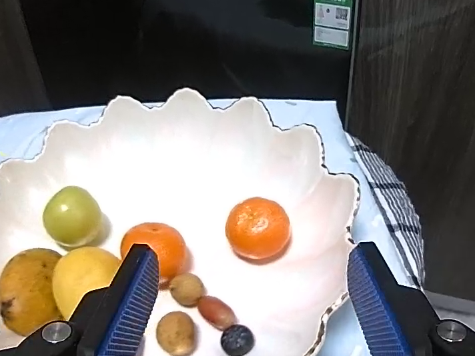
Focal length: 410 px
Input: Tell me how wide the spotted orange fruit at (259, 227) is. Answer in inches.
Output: Around 1.8 inches, I'd say.
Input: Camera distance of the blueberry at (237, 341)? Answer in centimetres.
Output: Maybe 22.9 centimetres.
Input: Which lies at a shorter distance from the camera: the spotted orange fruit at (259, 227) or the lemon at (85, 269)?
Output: That would be the lemon.
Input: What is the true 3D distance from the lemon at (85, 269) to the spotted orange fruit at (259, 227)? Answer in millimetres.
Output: It comes to 118 millimetres.
